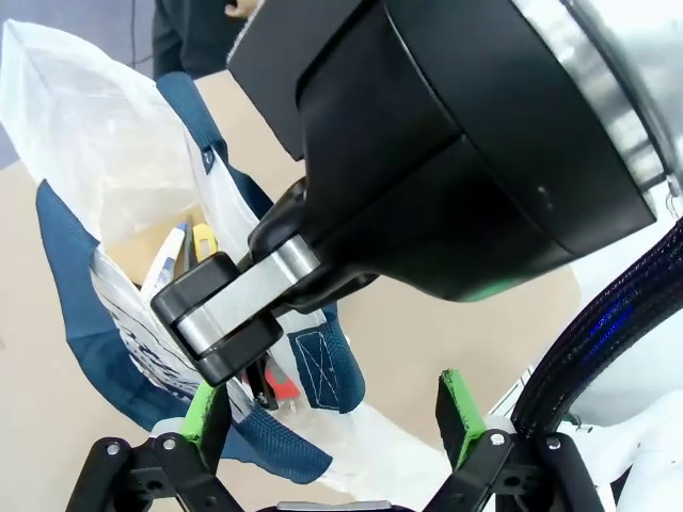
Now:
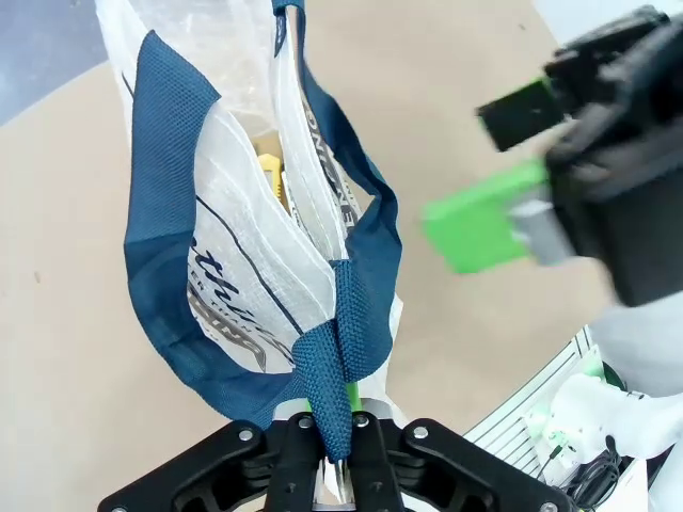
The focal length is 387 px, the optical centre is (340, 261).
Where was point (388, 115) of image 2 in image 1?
hidden
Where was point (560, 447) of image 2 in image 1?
hidden
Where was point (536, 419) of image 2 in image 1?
hidden
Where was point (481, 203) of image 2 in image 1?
moved
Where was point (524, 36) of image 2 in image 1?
hidden
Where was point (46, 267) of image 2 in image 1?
[10, 336]
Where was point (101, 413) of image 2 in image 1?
[69, 476]
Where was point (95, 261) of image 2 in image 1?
[56, 333]
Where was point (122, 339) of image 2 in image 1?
[85, 407]
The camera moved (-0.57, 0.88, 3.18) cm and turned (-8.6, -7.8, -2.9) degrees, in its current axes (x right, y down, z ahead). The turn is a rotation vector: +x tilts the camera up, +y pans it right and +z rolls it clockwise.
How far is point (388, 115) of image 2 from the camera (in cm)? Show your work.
Match in image 1: hidden, so can't triangulate
Depth: about 42.1 cm
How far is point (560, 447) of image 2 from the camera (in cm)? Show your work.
Match in image 1: hidden, so can't triangulate
Depth: about 61.9 cm
